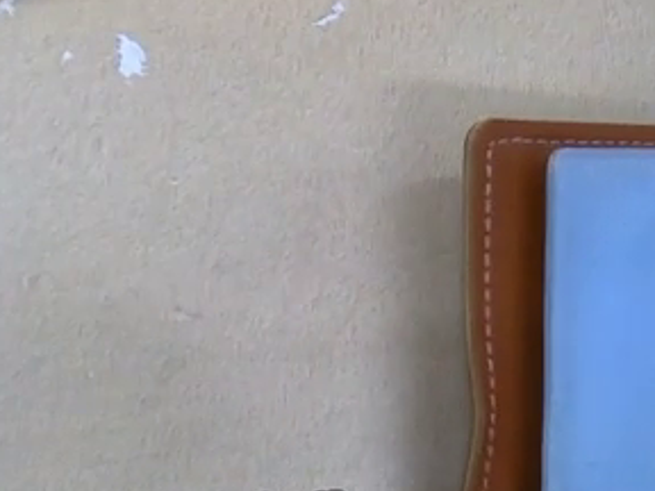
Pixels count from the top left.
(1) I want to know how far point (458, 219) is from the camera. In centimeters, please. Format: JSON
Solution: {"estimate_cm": 18.8}
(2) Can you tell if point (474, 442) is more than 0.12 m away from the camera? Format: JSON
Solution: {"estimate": true}
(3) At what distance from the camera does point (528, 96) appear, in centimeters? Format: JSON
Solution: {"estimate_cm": 19.0}
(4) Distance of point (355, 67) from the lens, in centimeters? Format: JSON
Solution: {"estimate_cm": 18.5}
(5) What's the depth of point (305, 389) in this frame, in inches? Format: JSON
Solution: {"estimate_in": 7.2}
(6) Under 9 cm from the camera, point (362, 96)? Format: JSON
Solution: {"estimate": false}
